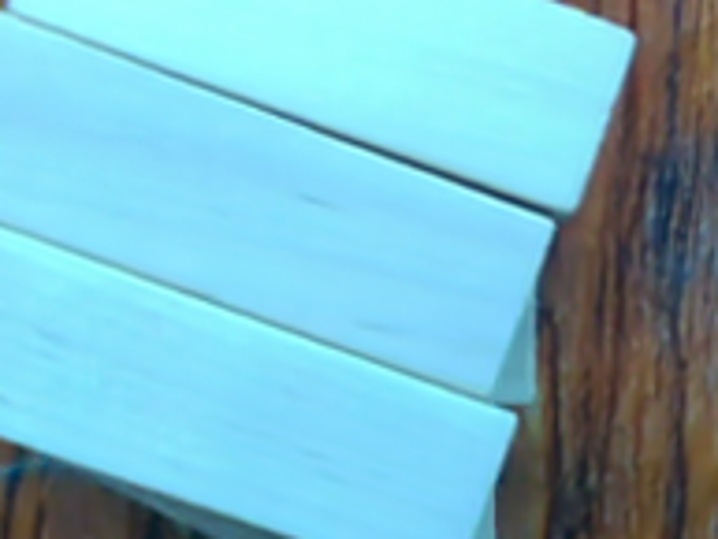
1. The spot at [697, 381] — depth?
0.301 meters.
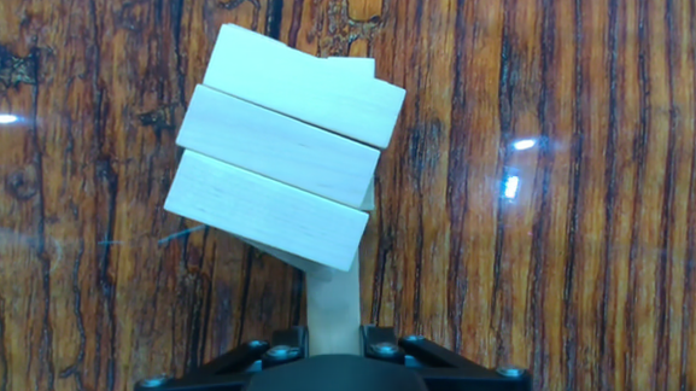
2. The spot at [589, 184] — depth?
0.312 meters.
